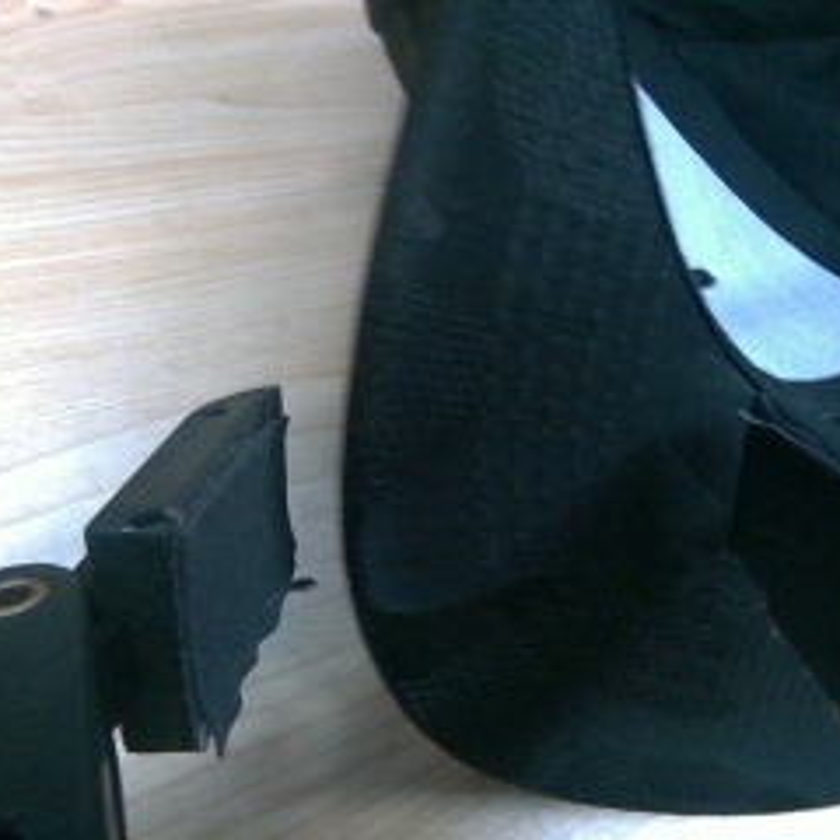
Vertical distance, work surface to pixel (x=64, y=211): 0.0 inches
